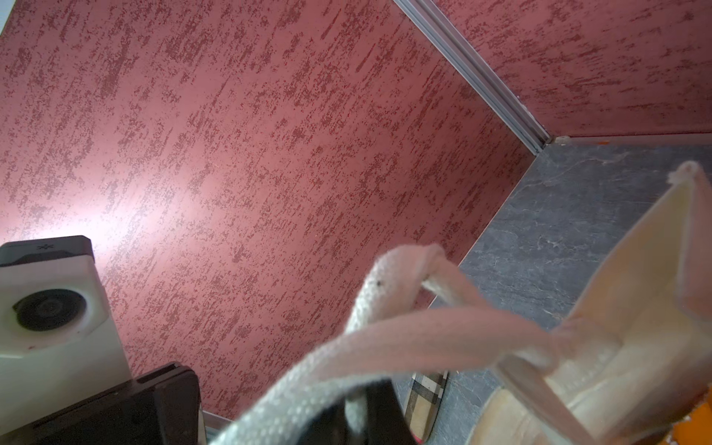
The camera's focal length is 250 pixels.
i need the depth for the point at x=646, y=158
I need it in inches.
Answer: Depth: 15.8 inches.
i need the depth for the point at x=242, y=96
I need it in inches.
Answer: Depth: 19.1 inches.
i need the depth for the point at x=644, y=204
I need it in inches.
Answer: Depth: 14.6 inches.
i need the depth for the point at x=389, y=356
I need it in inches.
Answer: Depth: 2.6 inches.
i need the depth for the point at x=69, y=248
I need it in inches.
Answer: Depth: 4.5 inches.
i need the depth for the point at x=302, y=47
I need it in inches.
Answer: Depth: 19.2 inches.
